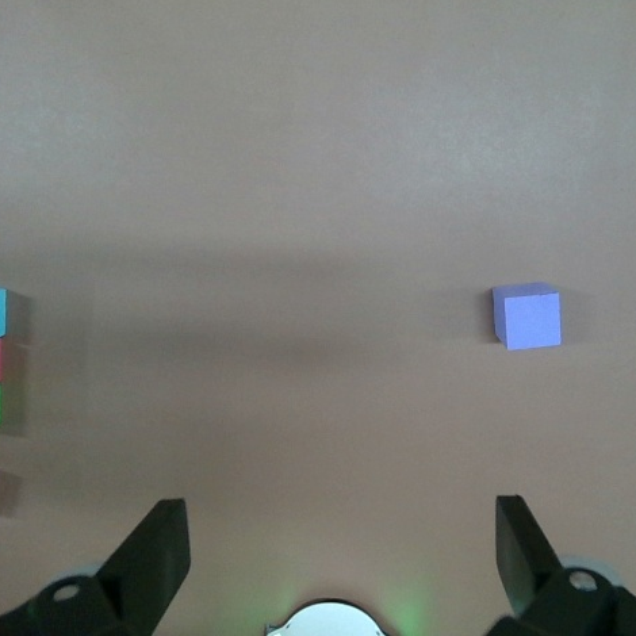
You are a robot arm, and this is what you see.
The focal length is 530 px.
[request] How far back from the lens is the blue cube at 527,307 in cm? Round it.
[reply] 57 centimetres
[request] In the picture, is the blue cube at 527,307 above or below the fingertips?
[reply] above
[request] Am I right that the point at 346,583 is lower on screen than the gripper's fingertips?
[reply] yes
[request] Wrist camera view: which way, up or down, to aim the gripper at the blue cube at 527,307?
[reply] up
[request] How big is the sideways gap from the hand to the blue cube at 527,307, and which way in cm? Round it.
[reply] 18 centimetres right
